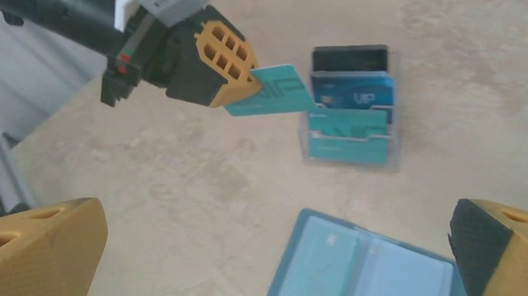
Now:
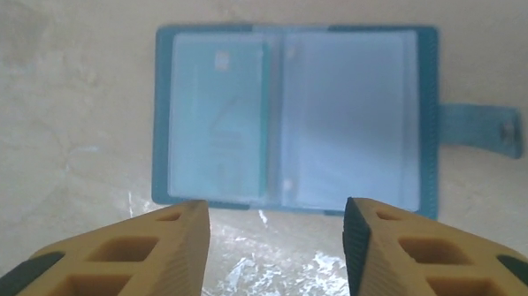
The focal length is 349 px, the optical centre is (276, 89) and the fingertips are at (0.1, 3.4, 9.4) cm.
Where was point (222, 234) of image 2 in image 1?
out of view
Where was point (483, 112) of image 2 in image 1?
out of view
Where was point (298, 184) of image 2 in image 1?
out of view
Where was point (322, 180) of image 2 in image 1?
out of view
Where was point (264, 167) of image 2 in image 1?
out of view
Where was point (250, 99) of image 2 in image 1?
[340, 269]
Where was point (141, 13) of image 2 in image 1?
[296, 198]
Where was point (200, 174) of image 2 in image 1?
out of view
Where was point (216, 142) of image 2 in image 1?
[312, 287]
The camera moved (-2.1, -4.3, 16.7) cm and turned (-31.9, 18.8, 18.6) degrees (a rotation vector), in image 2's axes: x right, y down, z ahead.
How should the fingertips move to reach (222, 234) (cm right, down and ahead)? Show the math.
Match in image 1: out of view, so can't triangulate
Depth by eye ≈ 20.1 cm
Right of the camera = (x − centre x) × depth ÷ focal length = (222 − 276) × 20.1 ÷ 349 = -3.1 cm
Down from the camera = (y − centre y) × depth ÷ focal length = (234 − 89) × 20.1 ÷ 349 = 8.4 cm
From the fingertips = (right, down, depth) − fingertips = (-3.1, 8.4, 20.1) − (0.1, 3.4, 9.4) = (-3.2, 5.0, 10.7) cm
Would closing now pinch that exact spot? no
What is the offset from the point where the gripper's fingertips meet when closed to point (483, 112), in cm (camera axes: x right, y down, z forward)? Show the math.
Match in image 1: out of view, so can't triangulate
Depth by eye ≈ 16.3 cm
Right of the camera = (x − centre x) × depth ÷ focal length = (483 − 276) × 16.3 ÷ 349 = 9.7 cm
Down from the camera = (y − centre y) × depth ÷ focal length = (112 − 89) × 16.3 ÷ 349 = 1.1 cm
From the fingertips = (right, down, depth) − fingertips = (9.7, 1.1, 16.3) − (0.1, 3.4, 9.4) = (9.6, -2.3, 6.9) cm
Would closing now pinch that exact spot? no
